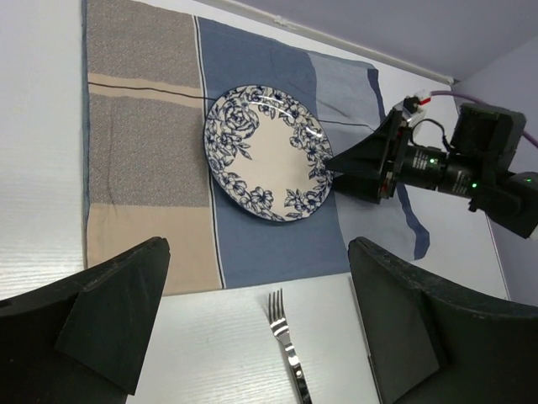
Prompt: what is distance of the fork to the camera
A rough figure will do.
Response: 44 cm

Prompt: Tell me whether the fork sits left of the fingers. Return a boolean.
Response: false

